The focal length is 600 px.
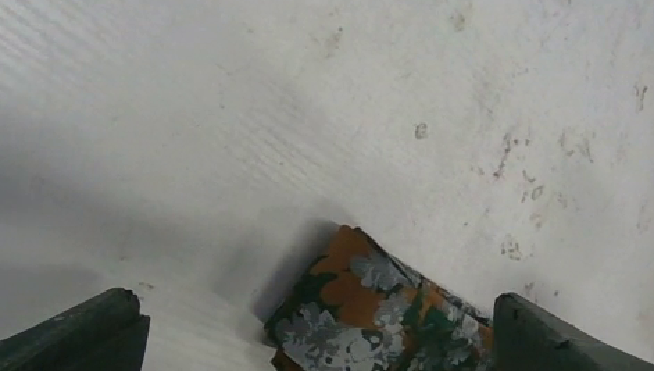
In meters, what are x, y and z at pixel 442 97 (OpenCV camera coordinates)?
(0.048, -0.036, 0.253)

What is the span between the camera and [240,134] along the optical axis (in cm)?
19.7

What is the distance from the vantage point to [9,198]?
0.520 ft

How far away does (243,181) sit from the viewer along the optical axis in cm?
20.2

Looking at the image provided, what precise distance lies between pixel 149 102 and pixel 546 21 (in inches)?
7.71

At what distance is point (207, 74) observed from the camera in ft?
0.610

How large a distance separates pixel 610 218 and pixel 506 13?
0.176 metres

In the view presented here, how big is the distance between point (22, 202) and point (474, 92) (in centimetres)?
18.4

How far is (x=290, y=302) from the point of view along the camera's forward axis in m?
0.210

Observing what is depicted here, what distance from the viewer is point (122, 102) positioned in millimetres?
172

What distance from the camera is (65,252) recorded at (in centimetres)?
17.0

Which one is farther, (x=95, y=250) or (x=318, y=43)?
(x=318, y=43)

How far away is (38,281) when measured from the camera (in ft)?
0.549

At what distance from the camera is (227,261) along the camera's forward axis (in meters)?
0.205

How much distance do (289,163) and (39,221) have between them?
0.083 metres

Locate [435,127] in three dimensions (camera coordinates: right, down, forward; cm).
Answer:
(4.6, -2.4, 25.4)

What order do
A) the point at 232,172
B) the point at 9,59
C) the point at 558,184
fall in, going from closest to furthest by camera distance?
the point at 9,59
the point at 232,172
the point at 558,184

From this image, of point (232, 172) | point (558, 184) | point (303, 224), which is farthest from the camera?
point (558, 184)

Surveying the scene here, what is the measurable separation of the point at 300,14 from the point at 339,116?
3.9 centimetres

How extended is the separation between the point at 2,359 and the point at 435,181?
0.196 meters

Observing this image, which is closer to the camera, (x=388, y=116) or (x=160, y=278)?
(x=160, y=278)

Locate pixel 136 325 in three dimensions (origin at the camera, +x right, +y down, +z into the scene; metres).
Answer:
(-0.045, 0.033, 0.140)
